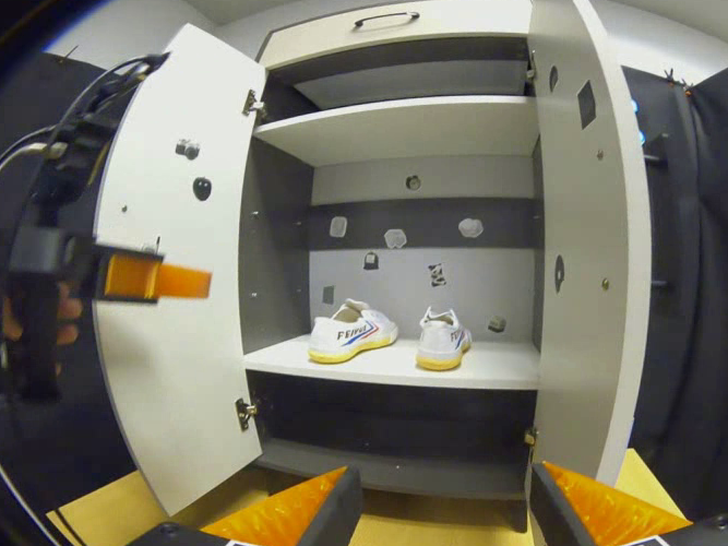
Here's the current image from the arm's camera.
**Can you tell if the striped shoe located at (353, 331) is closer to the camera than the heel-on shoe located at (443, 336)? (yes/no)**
no

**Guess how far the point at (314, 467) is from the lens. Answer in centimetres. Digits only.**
50.5

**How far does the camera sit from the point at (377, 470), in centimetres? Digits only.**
49.0

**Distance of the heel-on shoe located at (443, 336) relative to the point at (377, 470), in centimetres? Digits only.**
28.4

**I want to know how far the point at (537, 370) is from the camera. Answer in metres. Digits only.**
0.423

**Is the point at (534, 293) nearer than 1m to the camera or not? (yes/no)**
yes

